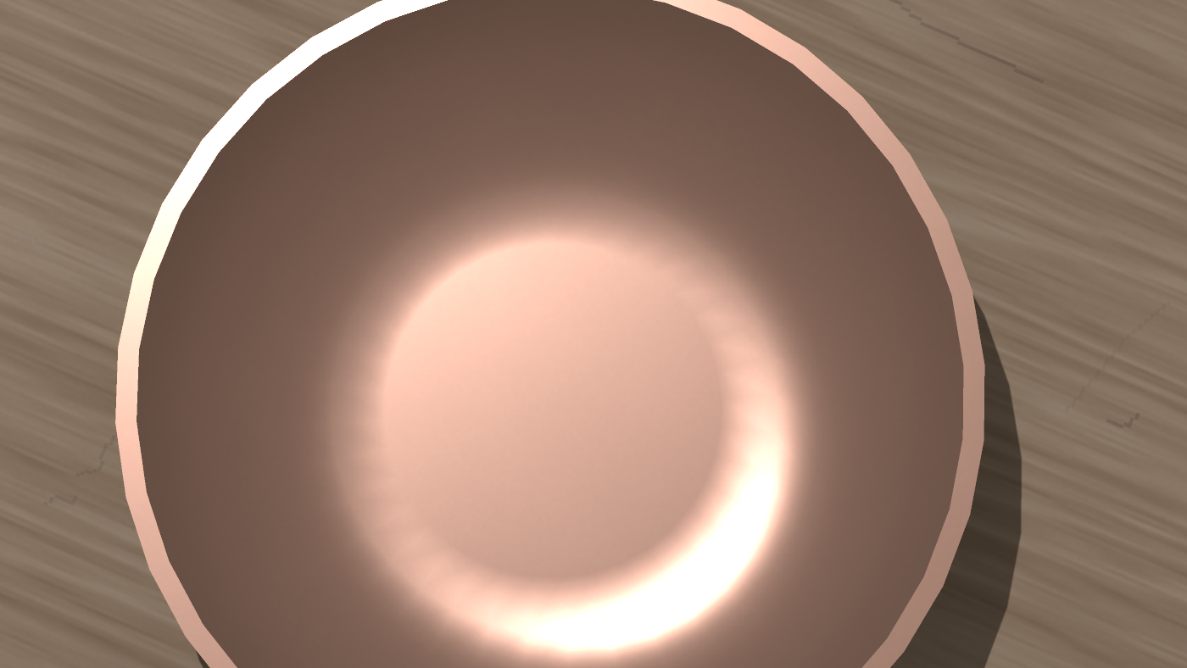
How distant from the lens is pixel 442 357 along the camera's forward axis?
1.920ft

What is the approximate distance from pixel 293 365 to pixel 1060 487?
115mm

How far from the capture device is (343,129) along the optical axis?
1.899 ft

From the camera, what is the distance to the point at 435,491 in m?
0.583

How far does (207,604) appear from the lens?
22.12 inches

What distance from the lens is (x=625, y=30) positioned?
1.886 ft

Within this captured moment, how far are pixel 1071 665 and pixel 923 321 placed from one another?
0.188 feet

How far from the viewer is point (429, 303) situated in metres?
0.586

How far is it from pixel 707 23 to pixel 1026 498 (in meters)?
0.086

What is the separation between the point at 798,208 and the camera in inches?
22.86

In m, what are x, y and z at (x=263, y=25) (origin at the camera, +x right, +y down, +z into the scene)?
(-0.050, -0.046, 0.595)

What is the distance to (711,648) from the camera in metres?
0.576

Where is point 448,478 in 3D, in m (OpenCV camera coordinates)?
(-0.021, 0.021, 0.583)

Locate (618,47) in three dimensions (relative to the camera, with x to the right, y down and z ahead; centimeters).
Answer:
(0.4, -4.2, 57.7)

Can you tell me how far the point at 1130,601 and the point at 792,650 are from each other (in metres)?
0.053

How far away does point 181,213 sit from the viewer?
0.566 meters

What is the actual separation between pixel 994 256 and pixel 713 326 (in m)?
0.044

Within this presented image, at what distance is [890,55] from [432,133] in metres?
0.070
